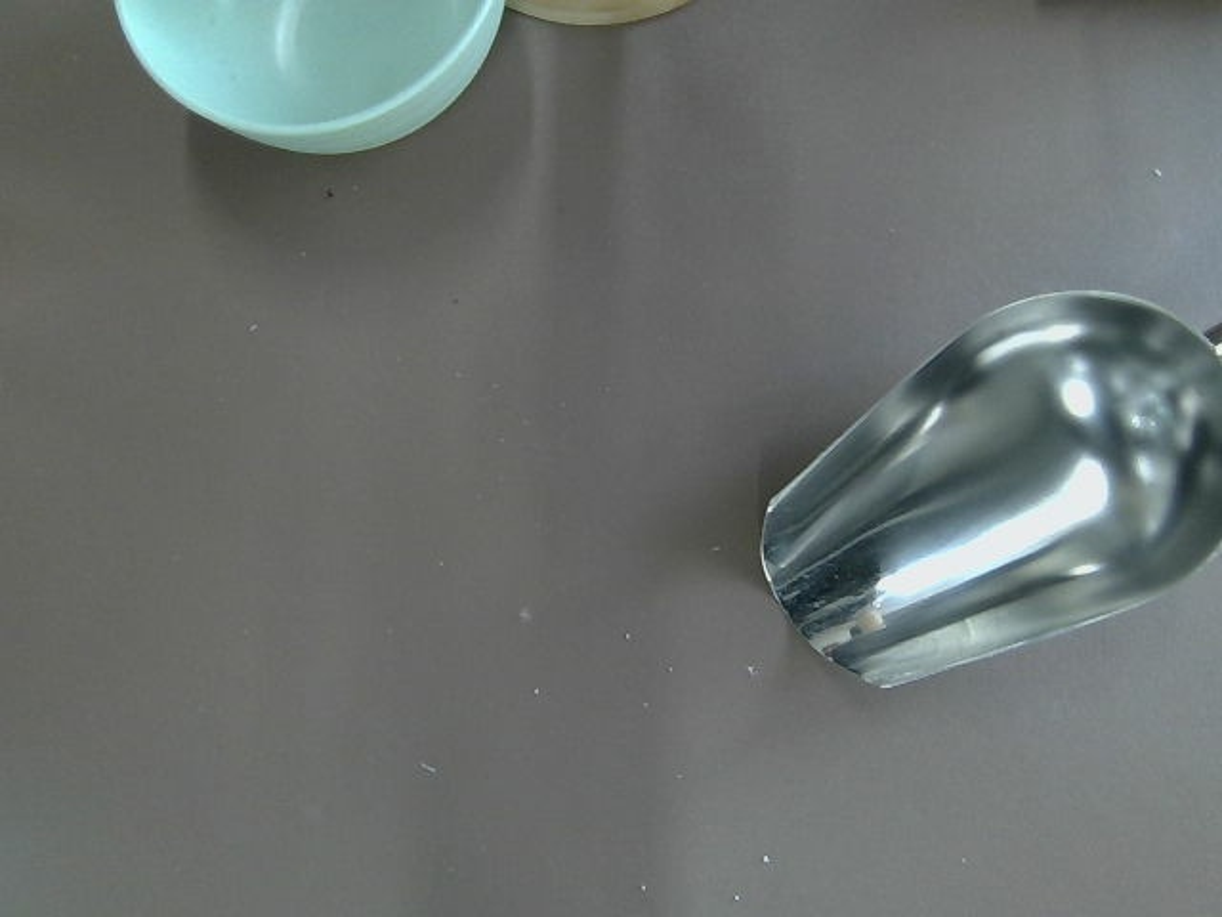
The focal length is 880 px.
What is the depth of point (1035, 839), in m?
0.296
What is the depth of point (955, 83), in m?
0.325
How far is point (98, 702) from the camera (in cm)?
32.8
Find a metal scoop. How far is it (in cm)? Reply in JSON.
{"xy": [1028, 488], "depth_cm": 28.0}
